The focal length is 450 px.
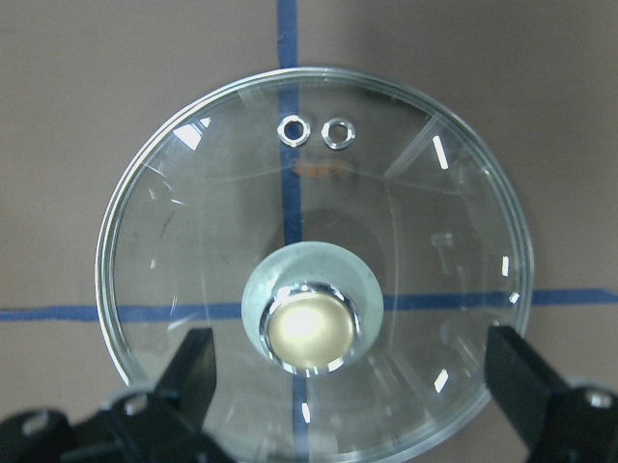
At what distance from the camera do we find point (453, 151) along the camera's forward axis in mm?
244

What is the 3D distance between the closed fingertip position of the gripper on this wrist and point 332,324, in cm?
2.4

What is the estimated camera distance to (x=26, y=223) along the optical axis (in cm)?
25.1

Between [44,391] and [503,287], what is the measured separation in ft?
0.913

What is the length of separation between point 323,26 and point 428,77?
6.1cm

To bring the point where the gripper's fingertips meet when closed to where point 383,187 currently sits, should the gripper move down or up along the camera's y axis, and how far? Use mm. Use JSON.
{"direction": "up", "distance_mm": 62}

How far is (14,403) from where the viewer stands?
0.272 m

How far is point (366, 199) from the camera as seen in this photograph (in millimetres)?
249

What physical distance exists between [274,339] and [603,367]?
0.211 meters

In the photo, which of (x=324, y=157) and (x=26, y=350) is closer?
(x=324, y=157)

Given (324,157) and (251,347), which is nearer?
(324,157)

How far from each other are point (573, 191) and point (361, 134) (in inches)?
4.78

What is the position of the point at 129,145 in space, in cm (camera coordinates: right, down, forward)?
(-10.0, -4.6, 24.3)

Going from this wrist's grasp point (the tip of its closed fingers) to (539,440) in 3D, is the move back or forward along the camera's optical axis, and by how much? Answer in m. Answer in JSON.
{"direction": "back", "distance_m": 0.077}

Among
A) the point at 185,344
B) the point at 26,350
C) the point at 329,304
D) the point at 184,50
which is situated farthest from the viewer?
the point at 26,350

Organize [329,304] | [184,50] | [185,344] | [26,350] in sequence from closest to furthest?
1. [185,344]
2. [329,304]
3. [184,50]
4. [26,350]

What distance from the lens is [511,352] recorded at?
126 mm

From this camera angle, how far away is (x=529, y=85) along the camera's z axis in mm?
238

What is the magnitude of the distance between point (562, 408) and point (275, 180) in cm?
17.7

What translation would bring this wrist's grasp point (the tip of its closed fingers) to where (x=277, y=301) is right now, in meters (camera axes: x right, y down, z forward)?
(-0.028, -0.009, 0.027)

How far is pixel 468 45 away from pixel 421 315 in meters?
0.150

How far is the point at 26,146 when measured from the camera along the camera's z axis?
243mm

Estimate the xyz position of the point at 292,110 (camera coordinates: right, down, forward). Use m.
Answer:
(-0.013, -0.064, 0.240)

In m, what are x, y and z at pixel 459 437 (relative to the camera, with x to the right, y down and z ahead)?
(0.088, 0.129, 0.279)

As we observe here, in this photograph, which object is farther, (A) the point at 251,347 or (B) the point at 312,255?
(A) the point at 251,347

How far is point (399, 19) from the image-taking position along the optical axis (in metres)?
0.231

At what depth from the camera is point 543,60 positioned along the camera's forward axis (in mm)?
235
